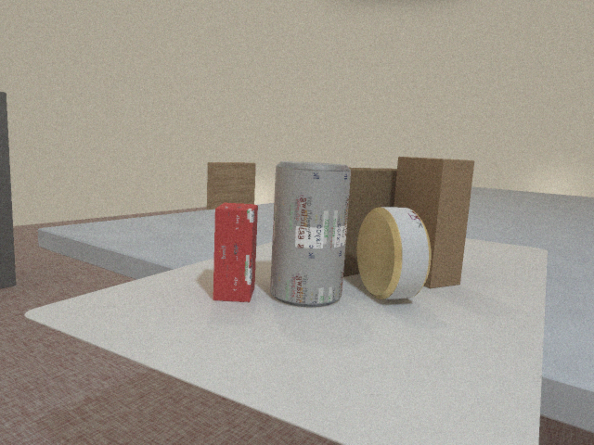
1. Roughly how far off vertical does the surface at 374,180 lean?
0°
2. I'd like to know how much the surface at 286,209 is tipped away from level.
90°
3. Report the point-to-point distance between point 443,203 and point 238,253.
210 millimeters
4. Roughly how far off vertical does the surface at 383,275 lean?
0°
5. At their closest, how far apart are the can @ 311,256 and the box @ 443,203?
100 millimeters
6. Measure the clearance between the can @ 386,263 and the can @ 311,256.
27 millimeters
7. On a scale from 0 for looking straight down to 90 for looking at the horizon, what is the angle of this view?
81°
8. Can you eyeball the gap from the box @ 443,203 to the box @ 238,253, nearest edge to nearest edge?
169 millimeters
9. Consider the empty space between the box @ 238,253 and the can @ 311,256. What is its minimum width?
16 millimeters
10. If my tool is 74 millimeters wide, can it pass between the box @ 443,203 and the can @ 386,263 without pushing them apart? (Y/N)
N
